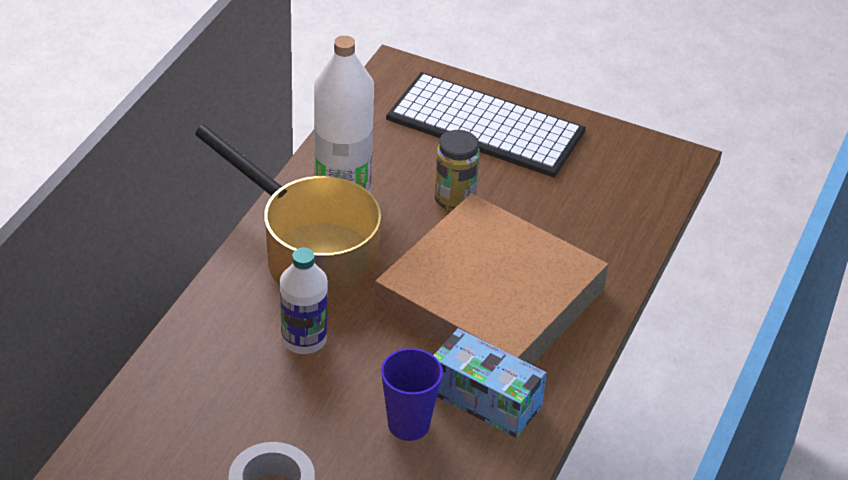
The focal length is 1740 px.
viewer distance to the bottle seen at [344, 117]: 8.3 feet
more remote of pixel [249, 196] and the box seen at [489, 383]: pixel [249, 196]
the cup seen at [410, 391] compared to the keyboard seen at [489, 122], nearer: the cup
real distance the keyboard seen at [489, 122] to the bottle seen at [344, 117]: 1.2 feet
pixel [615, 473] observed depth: 10.3 feet
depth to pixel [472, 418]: 7.9 feet
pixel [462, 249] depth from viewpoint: 8.4 feet
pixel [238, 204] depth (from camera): 10.3 feet
